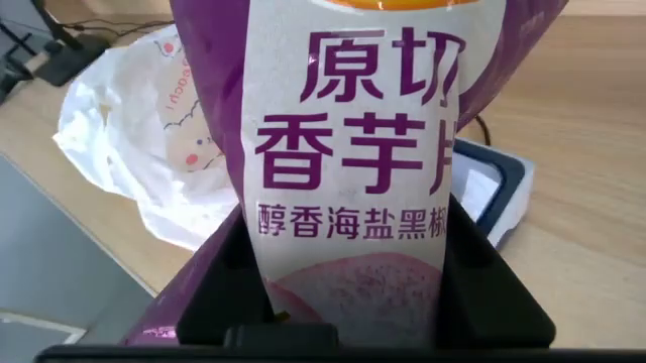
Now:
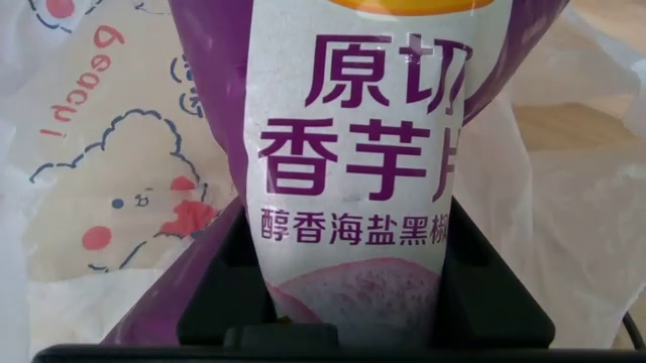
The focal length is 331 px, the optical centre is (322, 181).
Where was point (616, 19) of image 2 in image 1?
out of view
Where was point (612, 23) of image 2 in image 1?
out of view
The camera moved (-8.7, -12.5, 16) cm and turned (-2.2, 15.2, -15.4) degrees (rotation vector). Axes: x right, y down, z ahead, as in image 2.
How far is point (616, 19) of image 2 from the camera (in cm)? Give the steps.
Match in image 1: out of view, so can't triangulate
Estimated depth ≈ 24.2 cm
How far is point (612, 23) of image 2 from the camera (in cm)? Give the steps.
Match in image 1: out of view, so can't triangulate
Estimated depth ≈ 24.4 cm
